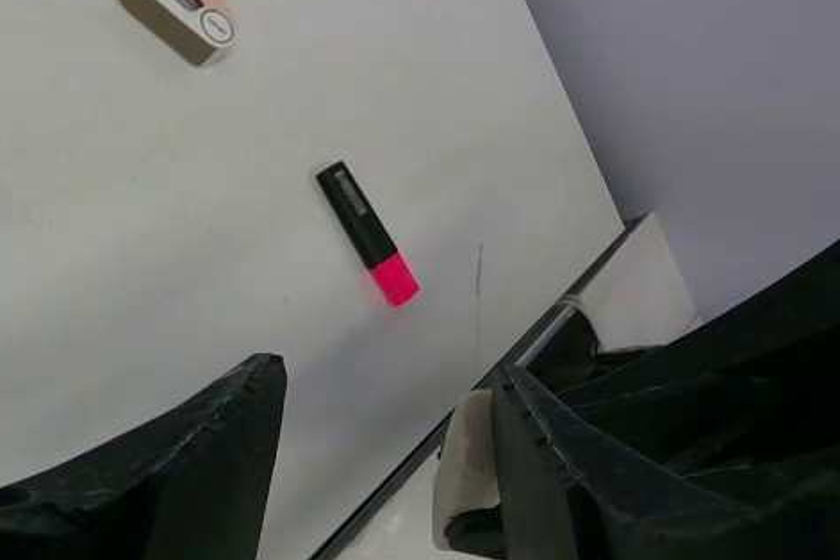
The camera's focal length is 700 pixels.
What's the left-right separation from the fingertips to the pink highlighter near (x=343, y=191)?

4.2 centimetres left

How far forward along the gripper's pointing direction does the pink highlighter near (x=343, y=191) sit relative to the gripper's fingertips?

26.8 centimetres

